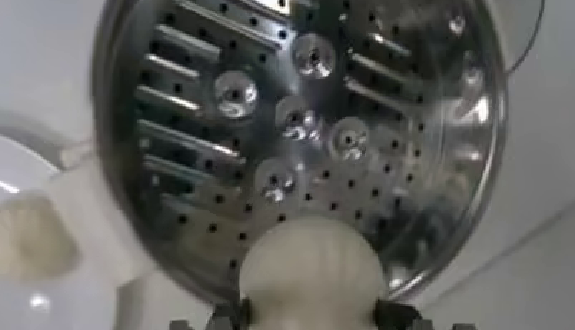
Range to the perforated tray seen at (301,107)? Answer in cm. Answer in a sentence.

The z-distance from the camera to the perforated tray seen at (301,107) is 38.8 centimetres.

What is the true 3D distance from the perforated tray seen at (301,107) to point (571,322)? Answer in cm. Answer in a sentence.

The distance of the perforated tray seen at (301,107) from point (571,322) is about 40.0 centimetres.

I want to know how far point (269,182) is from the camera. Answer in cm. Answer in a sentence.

The distance between the lens and point (269,182) is 38.1 centimetres.

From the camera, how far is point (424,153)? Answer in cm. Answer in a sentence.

The z-distance from the camera to point (424,153) is 42.8 centimetres.

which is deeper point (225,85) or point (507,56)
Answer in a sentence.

Out of point (225,85) and point (507,56), the one further from the camera is point (507,56).

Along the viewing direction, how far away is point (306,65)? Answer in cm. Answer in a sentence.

The z-distance from the camera to point (306,65) is 38.9 centimetres.

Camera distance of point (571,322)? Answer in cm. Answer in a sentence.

The estimated depth of point (571,322) from the camera is 51.4 centimetres.

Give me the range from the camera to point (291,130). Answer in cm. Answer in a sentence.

Seen from the camera, point (291,130) lies at a depth of 38.6 centimetres.

